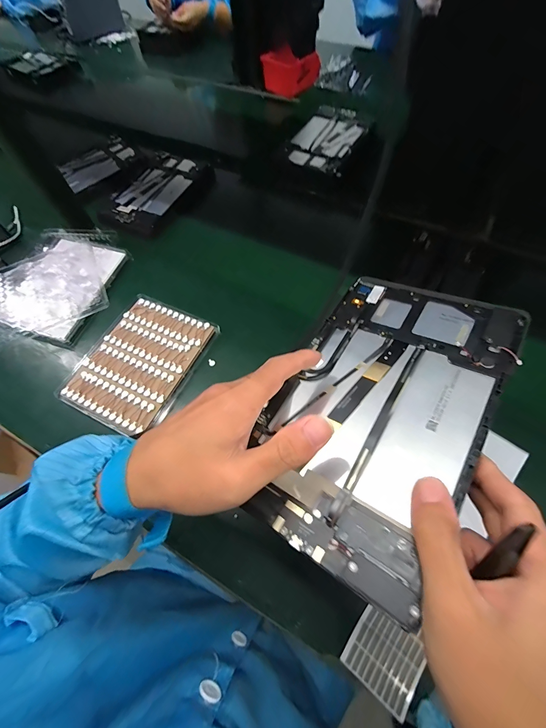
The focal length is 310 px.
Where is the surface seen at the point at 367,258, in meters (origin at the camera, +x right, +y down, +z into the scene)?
(0.216, -0.240, 0.705)

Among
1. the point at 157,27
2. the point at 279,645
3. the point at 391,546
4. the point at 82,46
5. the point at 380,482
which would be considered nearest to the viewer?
the point at 391,546

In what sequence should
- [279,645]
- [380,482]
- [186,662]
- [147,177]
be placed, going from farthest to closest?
[147,177] → [279,645] → [186,662] → [380,482]

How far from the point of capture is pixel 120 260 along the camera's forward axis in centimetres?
59.5

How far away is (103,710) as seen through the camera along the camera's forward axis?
19.2 centimetres

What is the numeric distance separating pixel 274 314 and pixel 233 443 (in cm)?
44.0

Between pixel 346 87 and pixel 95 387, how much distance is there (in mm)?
1056

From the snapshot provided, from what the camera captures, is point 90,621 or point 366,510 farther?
point 90,621

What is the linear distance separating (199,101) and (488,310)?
1595mm

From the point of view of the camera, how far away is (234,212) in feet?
2.483

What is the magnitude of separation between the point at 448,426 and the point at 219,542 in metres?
0.300

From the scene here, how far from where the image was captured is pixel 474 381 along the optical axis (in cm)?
23.0

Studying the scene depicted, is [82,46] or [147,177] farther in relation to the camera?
[82,46]

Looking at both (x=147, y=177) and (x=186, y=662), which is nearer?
(x=186, y=662)

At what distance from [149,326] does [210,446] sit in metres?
0.389

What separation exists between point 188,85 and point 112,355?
1356mm

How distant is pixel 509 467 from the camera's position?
0.384m

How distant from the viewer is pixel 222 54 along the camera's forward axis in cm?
114.3

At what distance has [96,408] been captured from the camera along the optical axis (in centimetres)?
44.9

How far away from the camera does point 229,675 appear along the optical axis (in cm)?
28.9

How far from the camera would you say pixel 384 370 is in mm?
254

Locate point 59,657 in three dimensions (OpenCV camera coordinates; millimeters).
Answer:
(-140, 192, 202)

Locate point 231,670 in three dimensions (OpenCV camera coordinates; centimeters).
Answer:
(-4.0, 29.1, 29.4)
